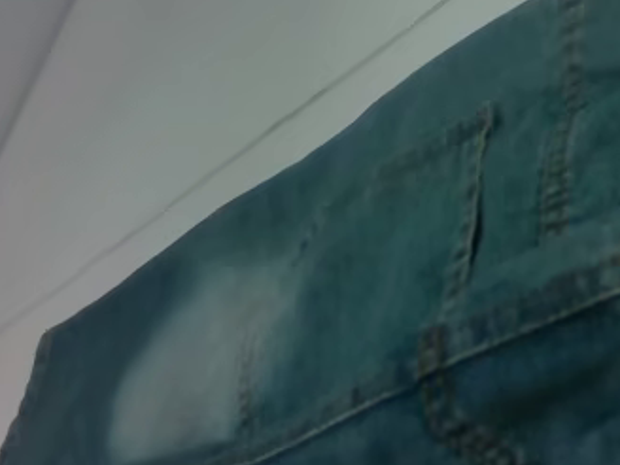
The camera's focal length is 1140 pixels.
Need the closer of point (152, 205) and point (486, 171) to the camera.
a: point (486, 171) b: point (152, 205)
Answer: a
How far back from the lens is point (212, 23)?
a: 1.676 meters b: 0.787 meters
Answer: b
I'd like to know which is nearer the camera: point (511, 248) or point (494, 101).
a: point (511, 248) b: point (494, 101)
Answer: a
